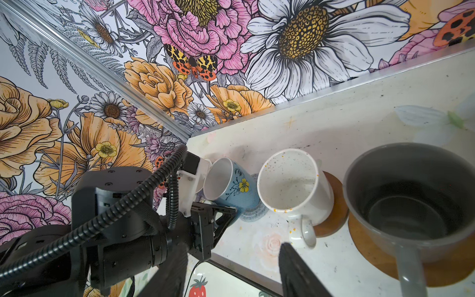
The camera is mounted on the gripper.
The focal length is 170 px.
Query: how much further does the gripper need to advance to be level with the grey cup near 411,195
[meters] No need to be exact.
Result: Approximately 0.10 m
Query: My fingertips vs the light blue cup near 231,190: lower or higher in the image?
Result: Lower
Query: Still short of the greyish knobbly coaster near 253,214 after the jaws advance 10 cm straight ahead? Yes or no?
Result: Yes
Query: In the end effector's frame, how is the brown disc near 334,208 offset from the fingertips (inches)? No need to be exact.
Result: Right by 6 in, down by 4 in, forward by 5 in
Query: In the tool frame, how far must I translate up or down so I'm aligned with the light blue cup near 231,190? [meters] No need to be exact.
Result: Down by 0.09 m
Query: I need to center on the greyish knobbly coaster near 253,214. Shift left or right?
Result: Right
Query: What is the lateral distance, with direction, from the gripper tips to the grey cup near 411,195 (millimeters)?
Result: Right by 218 mm
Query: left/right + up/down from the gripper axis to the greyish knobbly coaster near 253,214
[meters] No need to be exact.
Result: Right by 0.05 m, down by 0.18 m
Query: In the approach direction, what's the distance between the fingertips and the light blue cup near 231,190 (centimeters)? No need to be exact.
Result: Approximately 17 cm
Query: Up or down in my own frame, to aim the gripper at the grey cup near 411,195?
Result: Down
